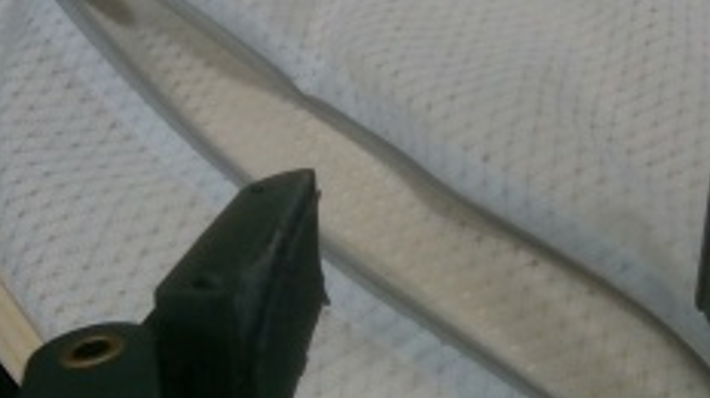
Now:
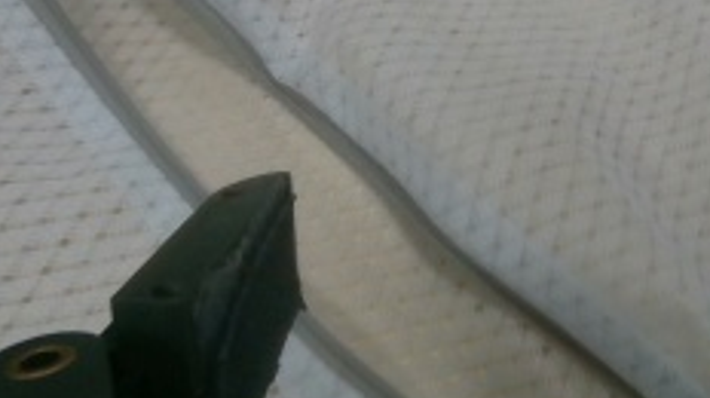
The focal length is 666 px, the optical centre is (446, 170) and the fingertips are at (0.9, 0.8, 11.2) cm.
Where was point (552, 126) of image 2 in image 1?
[518, 95]
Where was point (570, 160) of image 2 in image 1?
[538, 120]
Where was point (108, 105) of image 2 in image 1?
[175, 129]
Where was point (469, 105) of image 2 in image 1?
[454, 87]
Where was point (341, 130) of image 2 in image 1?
[357, 123]
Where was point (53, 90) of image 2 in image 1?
[132, 122]
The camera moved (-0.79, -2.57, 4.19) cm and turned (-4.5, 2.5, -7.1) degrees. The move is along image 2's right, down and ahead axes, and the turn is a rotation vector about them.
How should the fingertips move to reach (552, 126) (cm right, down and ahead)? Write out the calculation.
In image 1: (518, 95)
Lens distortion: small
With the camera's turn undone = (518, 95) rotated by (4.5, -2.5, 7.1) degrees = (501, 50)
Shift in y = 50 - 126 = -76 px
Pixels from centre = 50 - 170 = -120 px
Depth = (focal length · move down - pixels from centre · move ahead) / shift = (666 · (-2.57) - (-120) · 4.19) / (-76) = (-1711.62 - (-502.8)) / (-76) = -1208.82 / (-76) = 15.9 cm
Right of the camera = (x - centre x) · depth / focal length = (552 - 446) · 15.9 / 666 = 2.5 cm
Down from the camera = (y - centre y) · depth / focal length = (126 - 170) · 15.9 / 666 = -1.1 cm
From the fingertips = (right, down, depth) - fingertips = (2.5, -1.1, 15.9) - (0.9, 0.8, 11.2) = (1.6, -1.9, 4.7) cm
Between the fingers? no
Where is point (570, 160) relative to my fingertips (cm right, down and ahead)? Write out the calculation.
In image 1: (538, 120)
Lens distortion: small
With the camera's turn undone = (538, 120) rotated by (4.5, -2.5, 7.1) degrees = (518, 78)
Shift in y = 78 - 160 = -82 px
Pixels from centre = 78 - 170 = -92 px
Depth = (focal length · move down - pixels from centre · move ahead) / shift = (666 · (-2.57) - (-92) · 4.19) / (-82) = (-1711.62 - (-385.48)) / (-82) = -1326.14 / (-82) = 16.2 cm
Right of the camera = (x - centre x) · depth / focal length = (570 - 446) · 16.2 / 666 = 3.0 cm
Down from the camera = (y - centre y) · depth / focal length = (160 - 170) · 16.2 / 666 = -0.2 cm
From the fingertips = (right, down, depth) - fingertips = (3.0, -0.2, 16.2) - (0.9, 0.8, 11.2) = (2.1, -1.0, 5.0) cm
Between the fingers? no
